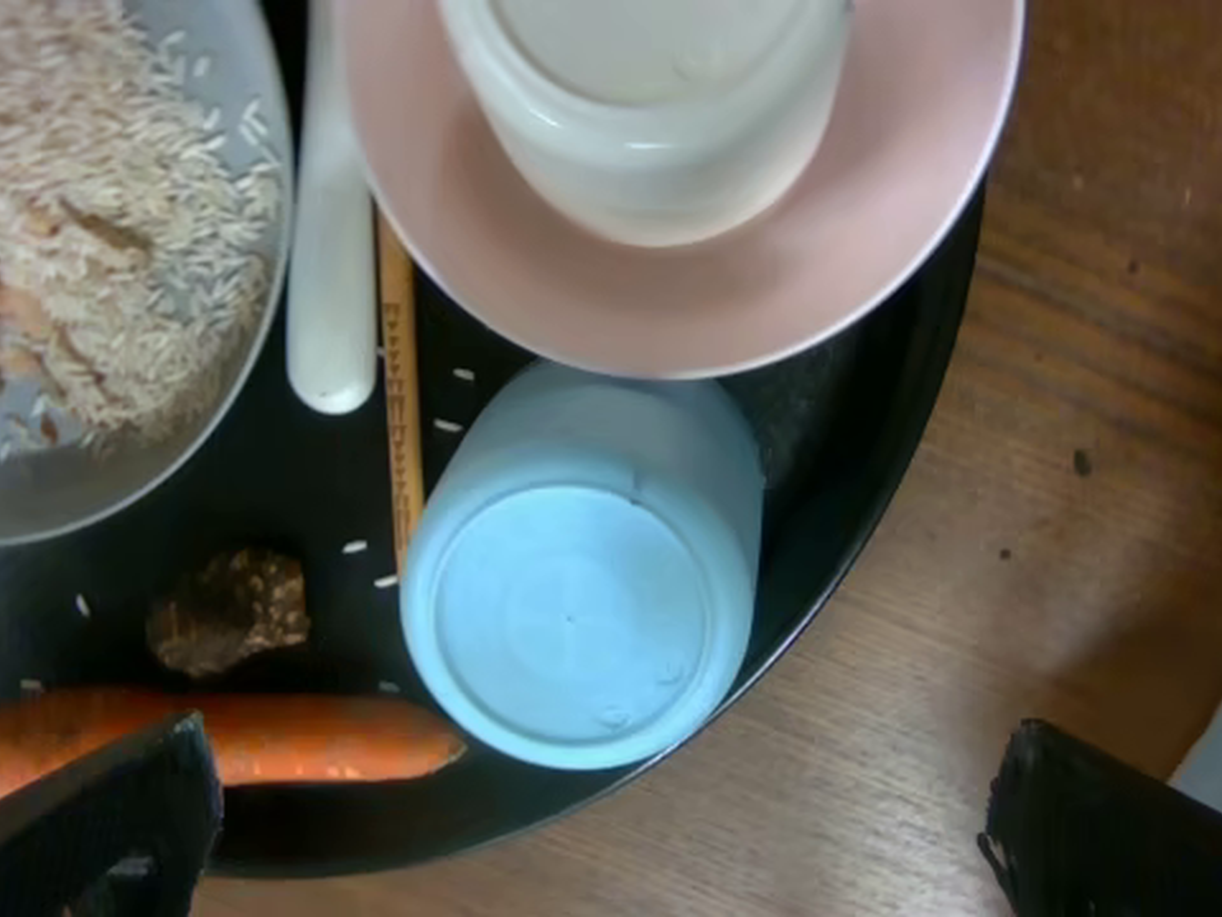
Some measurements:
**How wide do my fingers need to spread to hold the upturned light blue cup located at (584, 597)? Roughly is fine.**
Approx. 6 cm

